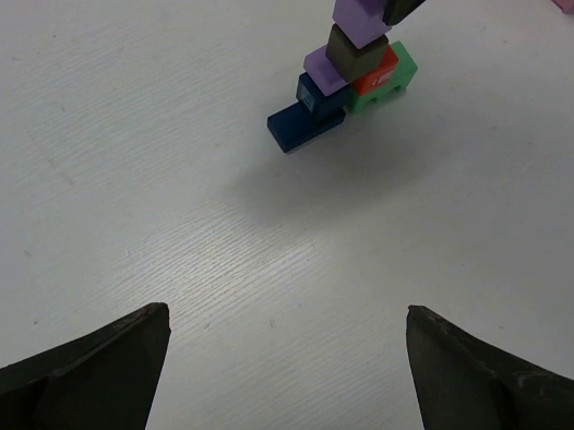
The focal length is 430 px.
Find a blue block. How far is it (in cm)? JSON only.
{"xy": [293, 126], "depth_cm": 34.7}
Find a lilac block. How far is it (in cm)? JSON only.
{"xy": [358, 16], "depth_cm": 25.7}
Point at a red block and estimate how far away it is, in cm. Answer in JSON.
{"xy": [375, 79], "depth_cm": 32.5}
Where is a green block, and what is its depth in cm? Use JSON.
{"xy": [407, 68], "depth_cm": 35.1}
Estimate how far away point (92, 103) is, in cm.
34.6
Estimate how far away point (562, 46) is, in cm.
40.9
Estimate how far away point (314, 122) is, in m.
0.346
